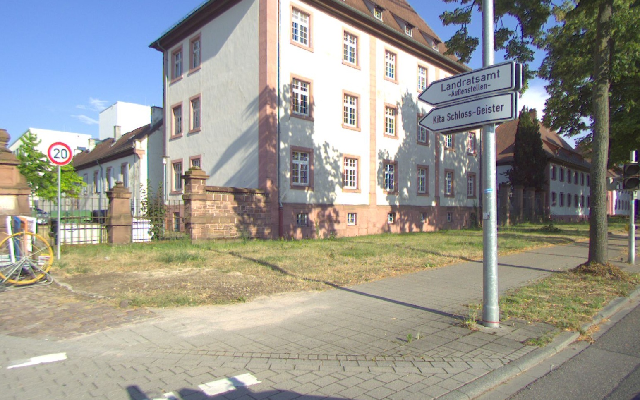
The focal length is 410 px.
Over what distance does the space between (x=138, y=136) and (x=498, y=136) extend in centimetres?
4319

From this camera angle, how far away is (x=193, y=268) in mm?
9510

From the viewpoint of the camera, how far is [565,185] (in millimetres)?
51535

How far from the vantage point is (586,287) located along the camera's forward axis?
8.40 meters

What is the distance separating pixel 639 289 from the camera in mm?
8615

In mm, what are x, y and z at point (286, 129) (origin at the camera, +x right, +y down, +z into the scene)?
(-1583, -3157, 19165)

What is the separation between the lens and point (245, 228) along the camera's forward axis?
17067 millimetres

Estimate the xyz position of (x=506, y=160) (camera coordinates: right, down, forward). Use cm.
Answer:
(2199, -450, 5057)

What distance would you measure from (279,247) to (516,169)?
40.2 m

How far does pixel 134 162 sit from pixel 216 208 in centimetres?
1609

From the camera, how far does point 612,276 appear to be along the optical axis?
9.25 meters

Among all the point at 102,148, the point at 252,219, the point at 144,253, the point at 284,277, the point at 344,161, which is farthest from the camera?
the point at 102,148

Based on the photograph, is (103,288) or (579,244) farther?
(579,244)

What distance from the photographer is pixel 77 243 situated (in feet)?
42.6

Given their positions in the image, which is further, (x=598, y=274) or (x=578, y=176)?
(x=578, y=176)

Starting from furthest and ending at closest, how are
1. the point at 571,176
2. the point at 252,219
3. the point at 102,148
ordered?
1. the point at 571,176
2. the point at 102,148
3. the point at 252,219

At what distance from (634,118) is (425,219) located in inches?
503

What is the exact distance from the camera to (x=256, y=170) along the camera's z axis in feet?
61.7

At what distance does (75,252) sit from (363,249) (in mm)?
8755

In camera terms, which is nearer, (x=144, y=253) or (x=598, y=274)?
(x=598, y=274)

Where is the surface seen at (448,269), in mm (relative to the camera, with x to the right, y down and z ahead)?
(3160, 1667, 10381)

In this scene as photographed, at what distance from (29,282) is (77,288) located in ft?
4.33

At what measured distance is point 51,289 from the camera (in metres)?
7.54
